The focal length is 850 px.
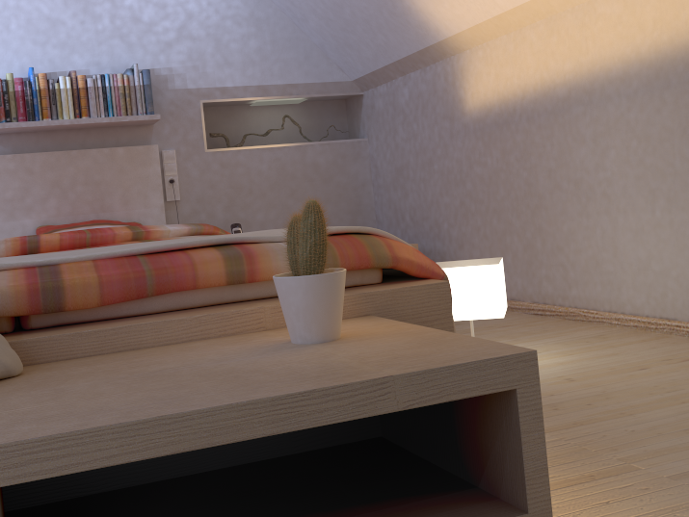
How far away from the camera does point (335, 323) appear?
5.36ft

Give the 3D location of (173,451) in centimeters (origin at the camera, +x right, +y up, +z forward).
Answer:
(-23, -26, 115)

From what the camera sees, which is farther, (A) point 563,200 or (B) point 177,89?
(B) point 177,89

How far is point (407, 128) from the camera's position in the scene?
15.5 feet

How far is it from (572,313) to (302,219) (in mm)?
2176

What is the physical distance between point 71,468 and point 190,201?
382 cm

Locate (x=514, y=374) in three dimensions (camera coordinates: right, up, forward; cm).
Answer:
(26, -18, 134)

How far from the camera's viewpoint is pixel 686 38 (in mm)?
2819

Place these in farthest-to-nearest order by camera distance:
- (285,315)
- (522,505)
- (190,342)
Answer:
(190,342) → (285,315) → (522,505)

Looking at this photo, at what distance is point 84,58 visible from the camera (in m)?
4.59

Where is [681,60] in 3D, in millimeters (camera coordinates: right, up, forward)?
(1115, 658, 2851)

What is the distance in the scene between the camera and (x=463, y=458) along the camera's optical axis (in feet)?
5.04

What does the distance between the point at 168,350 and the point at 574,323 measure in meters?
2.15

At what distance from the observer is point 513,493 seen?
1393mm

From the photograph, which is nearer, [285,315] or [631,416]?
[285,315]

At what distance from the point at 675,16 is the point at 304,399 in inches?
88.1

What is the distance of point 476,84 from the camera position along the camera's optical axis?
4026 millimetres

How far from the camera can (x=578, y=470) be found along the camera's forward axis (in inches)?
67.3

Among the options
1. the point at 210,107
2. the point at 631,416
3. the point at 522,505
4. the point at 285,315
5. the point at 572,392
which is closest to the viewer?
the point at 522,505

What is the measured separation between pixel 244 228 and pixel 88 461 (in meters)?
3.88

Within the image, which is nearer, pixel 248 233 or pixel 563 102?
pixel 248 233

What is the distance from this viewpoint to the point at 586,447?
1.85 m

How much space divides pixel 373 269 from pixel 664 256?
1406mm
